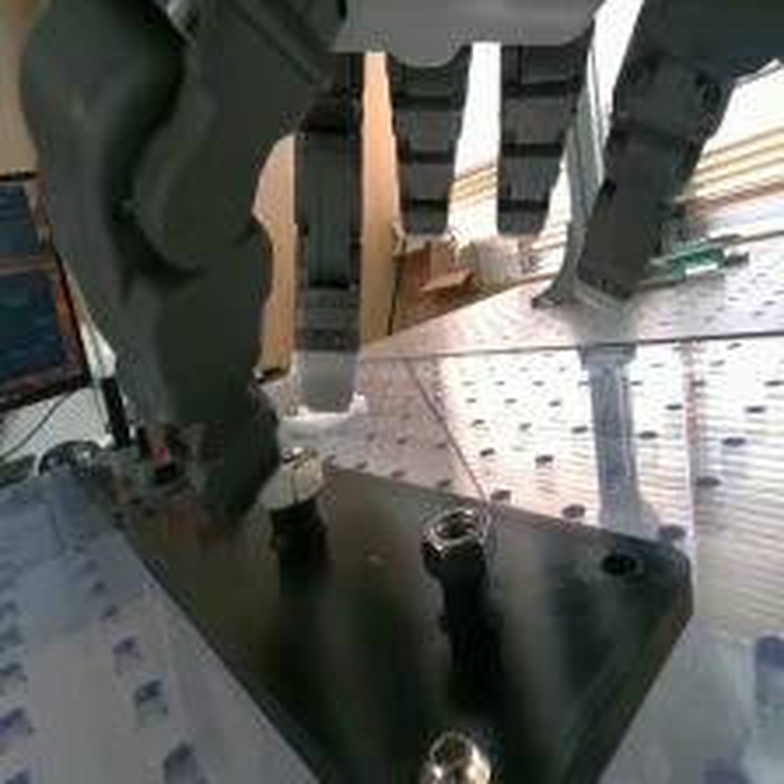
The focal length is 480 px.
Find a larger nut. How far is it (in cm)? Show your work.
Location: (460, 544)
Edges: (421, 546), (491, 546)
Apparent size = 491 - 421 = 70 px
Physical size: about 1.3 cm
Distance = focal length * physical size / apparent size = 480 * 1.3 / 70 = 8.9 cm
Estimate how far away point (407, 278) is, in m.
3.369
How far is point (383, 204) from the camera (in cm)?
336.6
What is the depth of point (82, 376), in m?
0.899
